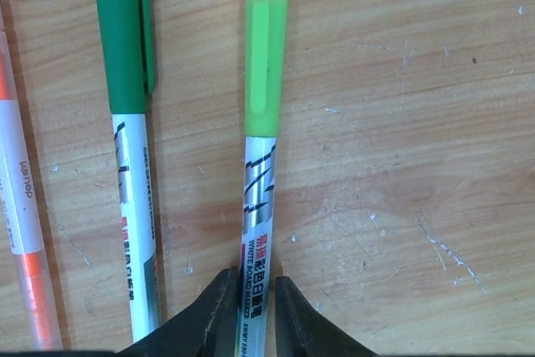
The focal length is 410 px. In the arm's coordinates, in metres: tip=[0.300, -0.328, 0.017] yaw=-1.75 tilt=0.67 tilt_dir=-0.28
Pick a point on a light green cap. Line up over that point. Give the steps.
Light green cap: pixel (266, 14)
Where the gripper would land: (253, 281)
Error right in the image ≈ 0.001 m
Error up in the image ≈ 0.085 m
Image right, in the arm's axes = (cos(yaw), sin(yaw)) = (cos(-1.75), sin(-1.75)) = (-0.178, -0.984)
Image up, in the arm's axes = (-sin(yaw), cos(yaw)) = (0.984, -0.178)
Move = error right · image right + error up · image up = 0.001 · (-0.178, -0.984) + 0.085 · (0.984, -0.178) = (0.083, -0.016) m
Target = tip + move = (0.300, -0.328) + (0.083, -0.016) = (0.383, -0.344) m
Distance to move = √(0.083² + (-0.016)²) = 0.085 m
Already lined up (within 0.02 m)? 0.085 ≥ 0.02, so no
